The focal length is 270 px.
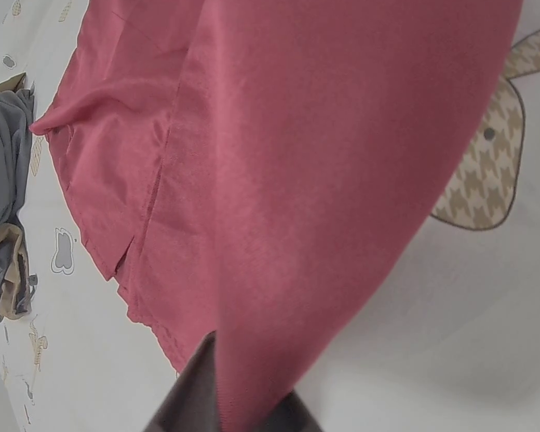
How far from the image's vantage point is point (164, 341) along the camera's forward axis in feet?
0.39

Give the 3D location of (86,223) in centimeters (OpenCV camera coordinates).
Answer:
(-11.6, 0.7, 14.8)

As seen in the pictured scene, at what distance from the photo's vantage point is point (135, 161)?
0.13m

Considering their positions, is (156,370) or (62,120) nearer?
(156,370)

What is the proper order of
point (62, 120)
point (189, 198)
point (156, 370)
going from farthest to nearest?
point (62, 120)
point (156, 370)
point (189, 198)

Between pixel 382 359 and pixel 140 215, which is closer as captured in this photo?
pixel 382 359

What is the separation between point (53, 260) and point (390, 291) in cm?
27.5

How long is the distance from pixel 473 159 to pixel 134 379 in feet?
0.65

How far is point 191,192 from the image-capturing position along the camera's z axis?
110mm

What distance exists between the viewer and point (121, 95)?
0.425ft

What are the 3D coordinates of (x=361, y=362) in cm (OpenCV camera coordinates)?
(3.1, 4.9, 8.3)

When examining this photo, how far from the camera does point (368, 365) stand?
8.2 centimetres

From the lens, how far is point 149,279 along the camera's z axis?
11.6 cm

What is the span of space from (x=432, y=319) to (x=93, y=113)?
0.683 feet

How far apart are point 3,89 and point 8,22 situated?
21.5 cm

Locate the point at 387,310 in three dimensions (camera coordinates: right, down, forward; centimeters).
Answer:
(3.7, 3.0, 8.1)

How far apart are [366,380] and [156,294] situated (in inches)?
3.67

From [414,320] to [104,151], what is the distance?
0.563 ft

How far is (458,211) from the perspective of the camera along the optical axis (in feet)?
0.23

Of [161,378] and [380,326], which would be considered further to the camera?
[161,378]

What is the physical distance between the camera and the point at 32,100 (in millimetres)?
307

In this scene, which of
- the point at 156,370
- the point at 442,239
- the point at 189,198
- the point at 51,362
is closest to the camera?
the point at 442,239

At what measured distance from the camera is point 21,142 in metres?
0.27
